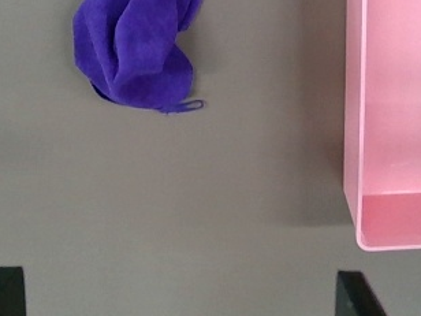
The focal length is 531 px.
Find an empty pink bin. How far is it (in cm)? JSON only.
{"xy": [354, 73], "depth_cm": 51.3}
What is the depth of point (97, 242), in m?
0.633
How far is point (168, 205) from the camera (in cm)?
62.0
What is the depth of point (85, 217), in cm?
62.4
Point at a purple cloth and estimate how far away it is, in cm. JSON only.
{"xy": [142, 29], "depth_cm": 49.5}
